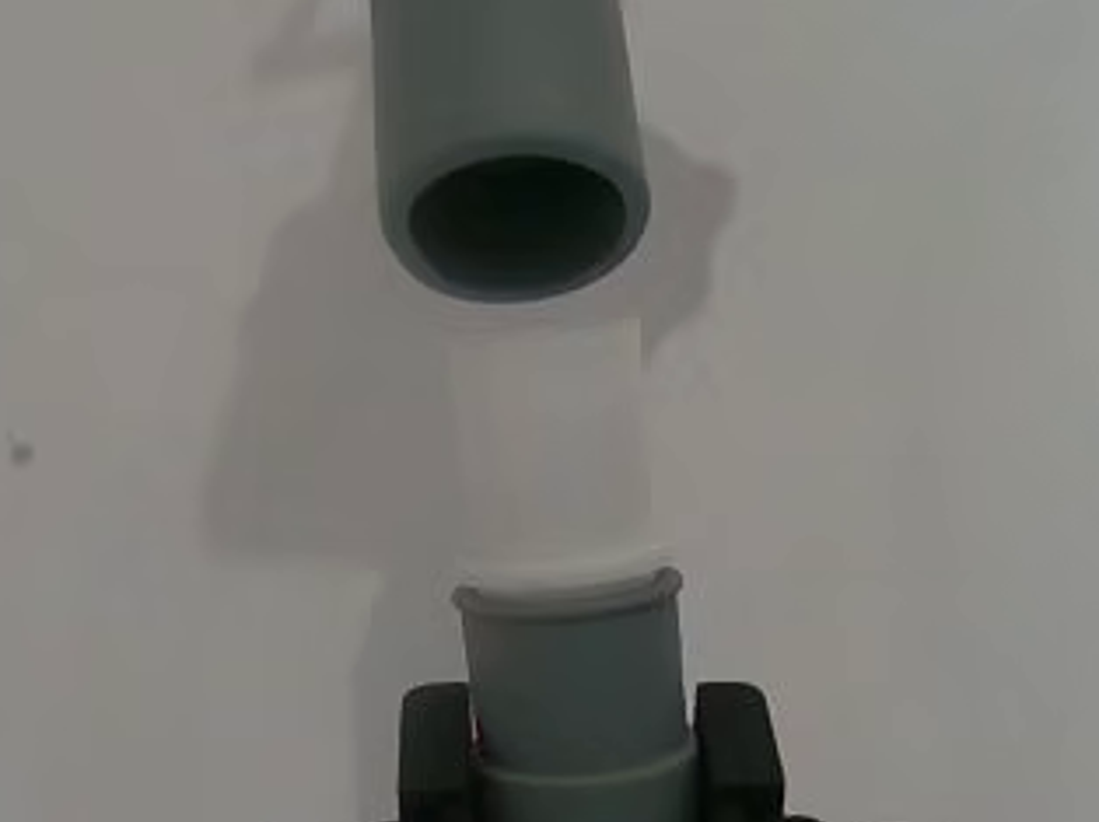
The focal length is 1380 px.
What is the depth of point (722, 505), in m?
0.26
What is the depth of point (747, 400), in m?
0.27
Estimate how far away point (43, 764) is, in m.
0.30
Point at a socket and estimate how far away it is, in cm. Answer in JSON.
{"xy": [516, 99], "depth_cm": 12.9}
